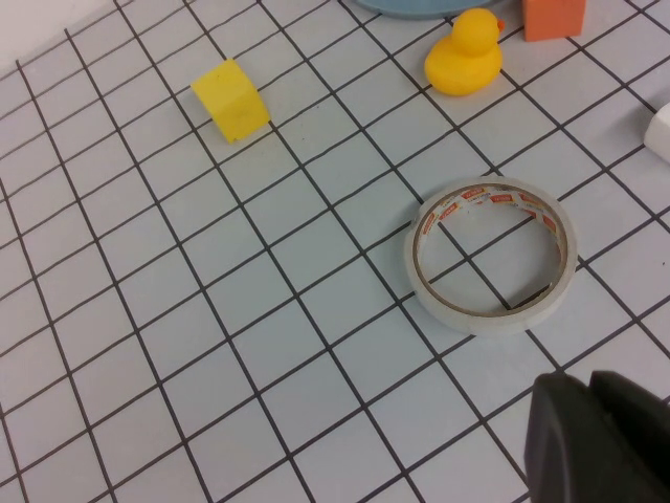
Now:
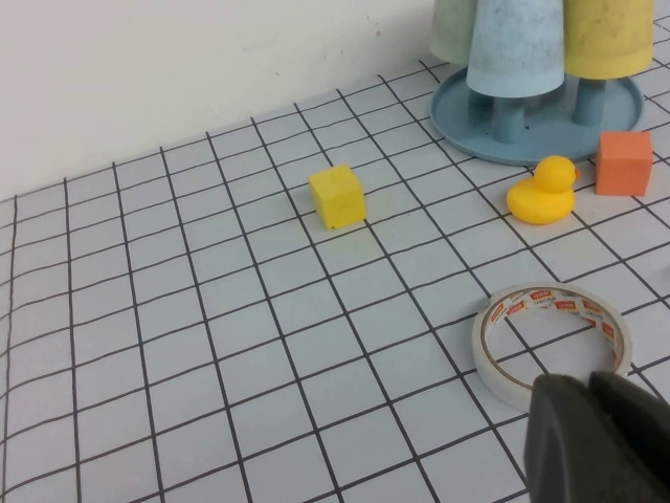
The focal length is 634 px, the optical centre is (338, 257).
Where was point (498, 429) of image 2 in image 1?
[444, 358]
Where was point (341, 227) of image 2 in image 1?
[245, 137]
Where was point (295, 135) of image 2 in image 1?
[170, 15]
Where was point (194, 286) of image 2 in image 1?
[93, 242]
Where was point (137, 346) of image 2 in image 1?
[48, 327]
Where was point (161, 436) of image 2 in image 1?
[97, 427]
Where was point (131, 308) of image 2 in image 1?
[31, 281]
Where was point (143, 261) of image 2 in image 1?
[30, 221]
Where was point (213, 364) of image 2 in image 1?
[134, 335]
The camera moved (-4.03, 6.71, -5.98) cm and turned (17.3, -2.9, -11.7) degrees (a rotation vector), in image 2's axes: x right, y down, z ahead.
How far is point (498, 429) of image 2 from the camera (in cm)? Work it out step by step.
Match in image 1: (444, 358)
Lens distortion: small
Without the rotation = (444, 358) rotated by (-17.3, 2.9, 11.7) degrees = (444, 598)
Shift in y = 598 - 429 = 169 px
Pixels from centre = 598 - 257 = 341 px
Depth = (focal length * move down - pixels from centre * move ahead) / shift = (634 * 6.71 - 341 * (-5.98)) / 169 = (4254.14 - (-2039.18)) / 169 = 6293.32 / 169 = 37.2 cm
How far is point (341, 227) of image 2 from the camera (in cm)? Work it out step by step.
Match in image 1: (245, 137)
Lens distortion: small
Without the rotation = (245, 137) rotated by (-17.3, 2.9, 11.7) degrees = (285, 316)
Shift in y = 316 - 227 = 89 px
Pixels from centre = 316 - 257 = 59 px
Depth = (focal length * move down - pixels from centre * move ahead) / shift = (634 * 6.71 - 59 * (-5.98)) / 89 = (4254.14 - (-352.82)) / 89 = 4606.96 / 89 = 51.8 cm
